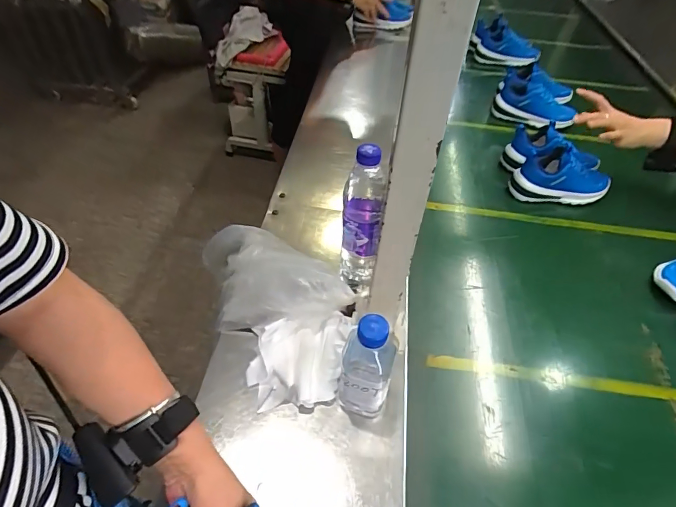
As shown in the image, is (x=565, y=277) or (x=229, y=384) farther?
(x=565, y=277)

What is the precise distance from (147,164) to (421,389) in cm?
194.0

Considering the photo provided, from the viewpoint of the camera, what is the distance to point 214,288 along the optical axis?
1418 millimetres

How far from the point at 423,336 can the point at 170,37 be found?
2223 mm

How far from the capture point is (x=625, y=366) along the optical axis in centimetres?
59.9

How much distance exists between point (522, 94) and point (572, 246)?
453 mm

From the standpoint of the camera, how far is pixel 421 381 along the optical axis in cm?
56.9

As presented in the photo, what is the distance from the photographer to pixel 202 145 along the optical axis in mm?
1849

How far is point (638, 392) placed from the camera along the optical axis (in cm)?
56.1

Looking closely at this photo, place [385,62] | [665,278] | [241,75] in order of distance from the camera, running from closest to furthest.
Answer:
[665,278], [385,62], [241,75]

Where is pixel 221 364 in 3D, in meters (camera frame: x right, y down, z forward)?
(-0.159, 0.152, 0.558)

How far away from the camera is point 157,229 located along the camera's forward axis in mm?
1724

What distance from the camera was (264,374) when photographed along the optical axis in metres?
0.529

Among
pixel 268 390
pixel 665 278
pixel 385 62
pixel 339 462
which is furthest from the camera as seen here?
pixel 385 62

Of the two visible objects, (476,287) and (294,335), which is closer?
(294,335)

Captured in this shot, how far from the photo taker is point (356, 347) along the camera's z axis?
49.9 cm

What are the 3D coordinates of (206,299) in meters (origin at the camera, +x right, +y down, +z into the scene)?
(-0.458, 0.159, 1.427)

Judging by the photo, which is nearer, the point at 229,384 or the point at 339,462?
the point at 339,462

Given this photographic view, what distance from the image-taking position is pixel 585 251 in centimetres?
75.3

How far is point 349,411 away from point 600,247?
0.573 metres

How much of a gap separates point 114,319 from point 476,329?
0.495 meters

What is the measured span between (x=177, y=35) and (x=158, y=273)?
127.4 centimetres

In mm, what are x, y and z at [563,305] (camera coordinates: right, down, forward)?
(374, 87, 676)
